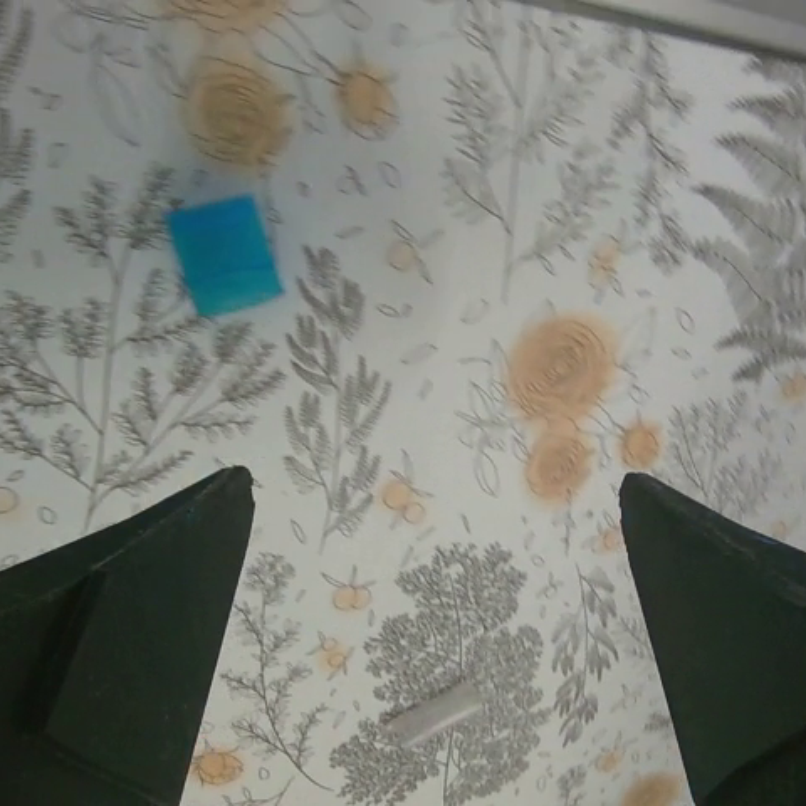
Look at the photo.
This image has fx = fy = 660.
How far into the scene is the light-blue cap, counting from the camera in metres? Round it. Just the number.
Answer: 0.19
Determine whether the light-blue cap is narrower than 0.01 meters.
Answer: No.
